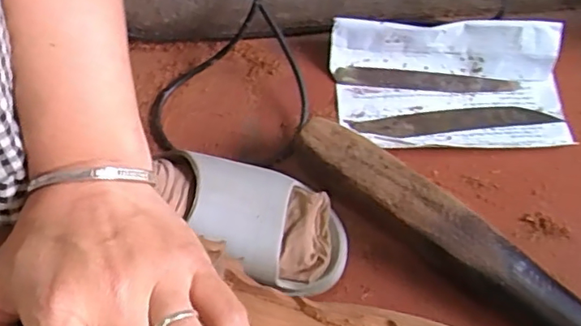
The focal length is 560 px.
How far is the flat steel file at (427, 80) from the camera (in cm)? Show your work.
Edge pixels: (333, 73), (519, 88)
Actual size ≈ 18.2 cm
Apparent size = √((519 - 333)² + (88 - 73)²) = 187 px
Depth = focal length · actual size / apparent size = 560 · 18.2 / 187 = 54.5 cm
